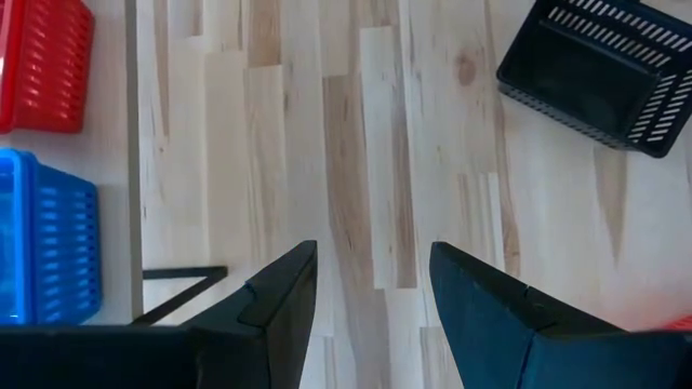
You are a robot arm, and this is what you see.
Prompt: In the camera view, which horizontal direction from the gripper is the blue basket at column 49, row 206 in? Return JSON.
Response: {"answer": "left"}

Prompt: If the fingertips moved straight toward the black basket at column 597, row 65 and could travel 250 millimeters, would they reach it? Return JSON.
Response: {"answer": false}

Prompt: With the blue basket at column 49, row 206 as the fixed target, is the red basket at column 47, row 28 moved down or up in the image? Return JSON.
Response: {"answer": "down"}

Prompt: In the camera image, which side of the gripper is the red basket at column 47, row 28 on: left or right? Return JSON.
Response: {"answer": "left"}

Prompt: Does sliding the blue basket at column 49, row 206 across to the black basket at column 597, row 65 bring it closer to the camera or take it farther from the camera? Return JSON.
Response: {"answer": "farther"}

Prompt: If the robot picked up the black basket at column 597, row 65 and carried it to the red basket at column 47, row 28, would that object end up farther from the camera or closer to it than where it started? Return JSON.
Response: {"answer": "closer"}

